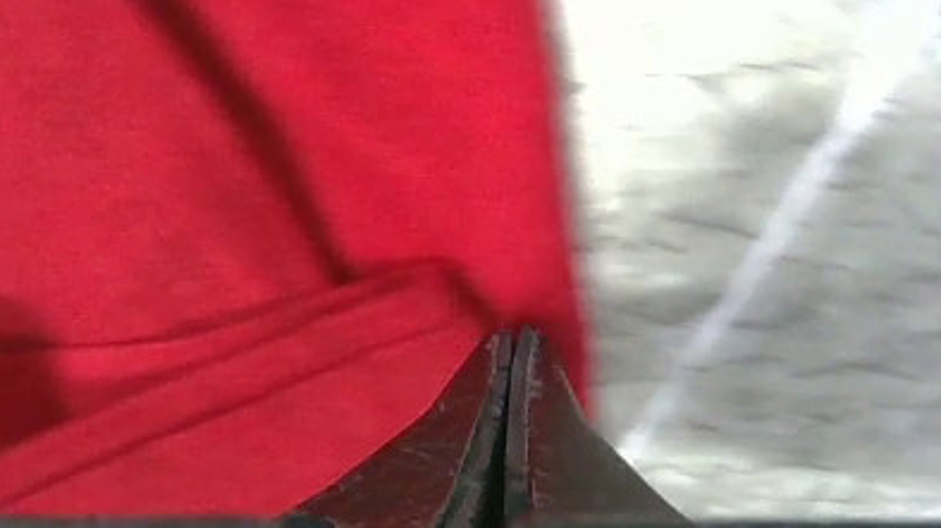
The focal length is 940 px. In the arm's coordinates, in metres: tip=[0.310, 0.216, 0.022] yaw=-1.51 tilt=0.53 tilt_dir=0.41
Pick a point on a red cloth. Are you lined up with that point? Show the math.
Red cloth: at (165, 173)
Spot straight below the gripper: (529, 330)
Error right in the picture ≈ -0.052 m
Error up in the picture ≈ 0.030 m
Picture right, in the arm's axes = (cos(yaw), sin(yaw)) = (cos(-1.51), sin(-1.51)) = (0.061, -0.998)
Picture up, in the arm's axes = (-sin(yaw), cos(yaw)) = (0.998, 0.061)
Move = error right * picture right + error up * picture up = -0.052 * (0.061, -0.998) + 0.030 * (0.998, 0.061) = (0.027, 0.054) m
Target = tip + move = (0.310, 0.216) + (0.027, 0.054) = (0.337, 0.270) m
Length of the move = sqrt(0.027^2 + 0.054^2) = 0.060 m
Lined up (within 0.02 m)? 0.060 >= 0.02, so no
